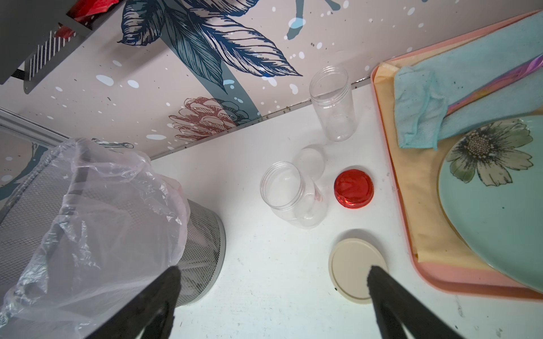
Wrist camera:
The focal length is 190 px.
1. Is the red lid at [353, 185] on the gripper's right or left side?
Right
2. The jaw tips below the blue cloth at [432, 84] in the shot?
Yes
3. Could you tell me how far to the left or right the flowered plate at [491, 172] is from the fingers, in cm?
28.7 cm to the right
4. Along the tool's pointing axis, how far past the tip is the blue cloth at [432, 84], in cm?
28.0 cm
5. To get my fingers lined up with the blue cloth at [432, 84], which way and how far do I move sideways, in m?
0.263 m to the right
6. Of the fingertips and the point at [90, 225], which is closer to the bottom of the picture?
The fingertips
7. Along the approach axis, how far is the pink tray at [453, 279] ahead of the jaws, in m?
0.092 m
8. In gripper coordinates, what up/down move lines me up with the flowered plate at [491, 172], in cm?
3.0 cm down
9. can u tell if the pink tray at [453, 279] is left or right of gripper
Right
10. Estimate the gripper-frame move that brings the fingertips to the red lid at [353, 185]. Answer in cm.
13.6 cm to the right / 8.2 cm down / 21.6 cm forward
